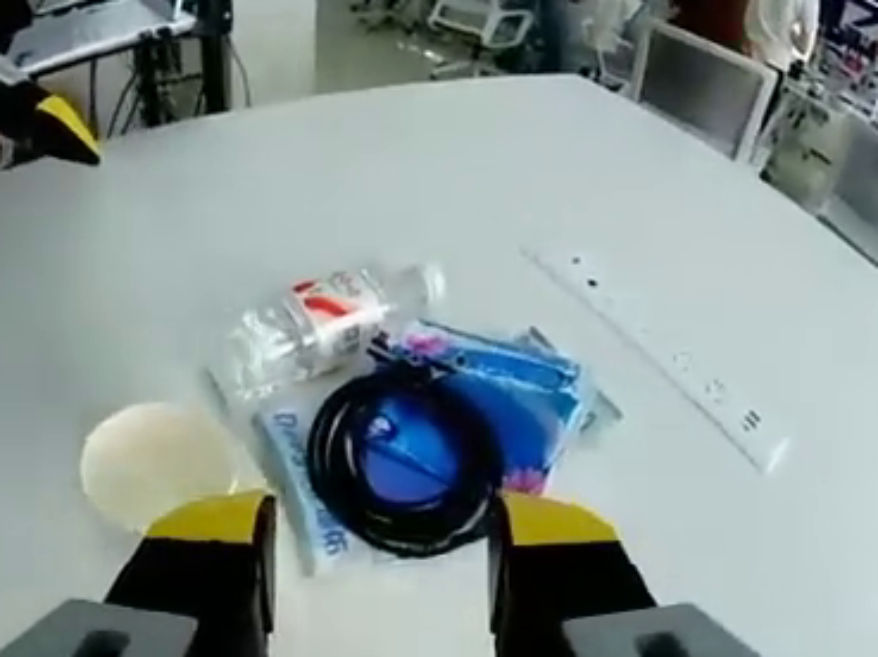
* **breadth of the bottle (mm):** 57
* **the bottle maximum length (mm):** 168
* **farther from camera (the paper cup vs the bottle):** bottle
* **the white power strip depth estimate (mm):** 442
